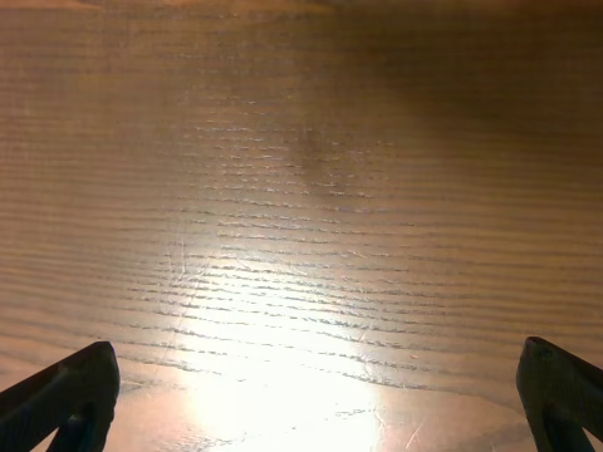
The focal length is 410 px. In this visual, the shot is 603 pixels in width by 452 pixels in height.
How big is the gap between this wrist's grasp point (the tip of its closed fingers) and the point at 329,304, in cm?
9.5

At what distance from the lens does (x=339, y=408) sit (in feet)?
0.649

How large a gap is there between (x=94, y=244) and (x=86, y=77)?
0.076 metres

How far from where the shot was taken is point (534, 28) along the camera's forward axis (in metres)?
0.158

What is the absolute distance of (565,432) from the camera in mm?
76

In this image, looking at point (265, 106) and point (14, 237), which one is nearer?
point (265, 106)

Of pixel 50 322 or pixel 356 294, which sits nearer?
pixel 356 294

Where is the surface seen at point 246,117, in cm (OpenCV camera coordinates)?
(-2.4, -4.7, 17.8)

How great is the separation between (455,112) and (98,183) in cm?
16.3

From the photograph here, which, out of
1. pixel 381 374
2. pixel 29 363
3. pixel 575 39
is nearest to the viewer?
pixel 575 39

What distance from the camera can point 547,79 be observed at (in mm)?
161

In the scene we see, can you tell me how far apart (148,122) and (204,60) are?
3.7 cm

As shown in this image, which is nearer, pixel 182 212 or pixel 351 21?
pixel 351 21

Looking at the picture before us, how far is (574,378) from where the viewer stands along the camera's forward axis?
0.239ft

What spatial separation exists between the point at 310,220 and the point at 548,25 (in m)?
0.124

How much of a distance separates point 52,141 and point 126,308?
0.085m

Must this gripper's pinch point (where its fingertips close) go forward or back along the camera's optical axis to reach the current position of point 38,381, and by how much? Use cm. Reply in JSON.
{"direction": "back", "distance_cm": 1.8}

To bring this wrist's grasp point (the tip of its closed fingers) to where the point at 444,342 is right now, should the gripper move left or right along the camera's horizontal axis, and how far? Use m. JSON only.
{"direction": "right", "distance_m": 0.063}

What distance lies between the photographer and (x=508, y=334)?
7.15 inches

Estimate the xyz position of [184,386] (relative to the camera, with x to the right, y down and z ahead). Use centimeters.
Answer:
(-5.9, 8.0, 20.5)

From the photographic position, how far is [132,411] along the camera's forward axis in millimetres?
212

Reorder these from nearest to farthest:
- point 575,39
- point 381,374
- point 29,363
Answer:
1. point 575,39
2. point 381,374
3. point 29,363

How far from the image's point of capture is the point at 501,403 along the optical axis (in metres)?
0.188

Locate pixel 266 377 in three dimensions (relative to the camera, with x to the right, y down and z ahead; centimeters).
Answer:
(-1.7, 7.4, 19.9)

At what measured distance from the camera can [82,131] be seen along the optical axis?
0.188m

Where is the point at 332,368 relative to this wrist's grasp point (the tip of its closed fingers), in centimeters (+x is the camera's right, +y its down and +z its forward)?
(1.2, 3.4, 10.0)

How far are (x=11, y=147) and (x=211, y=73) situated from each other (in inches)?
4.03
